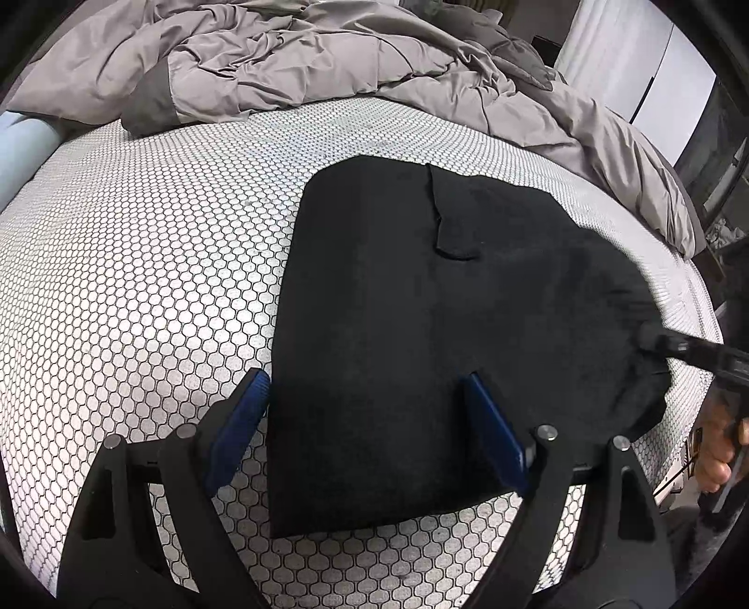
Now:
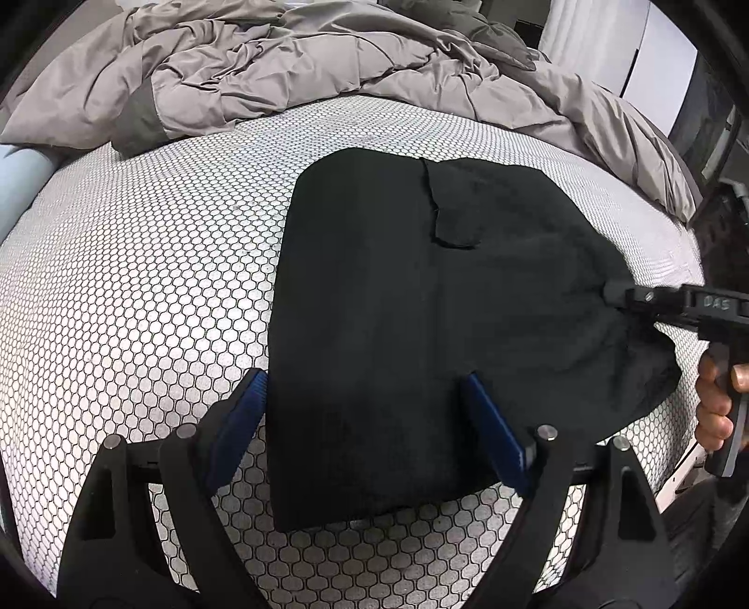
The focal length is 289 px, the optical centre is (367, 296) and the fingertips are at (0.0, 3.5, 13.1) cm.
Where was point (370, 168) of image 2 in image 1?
[383, 174]
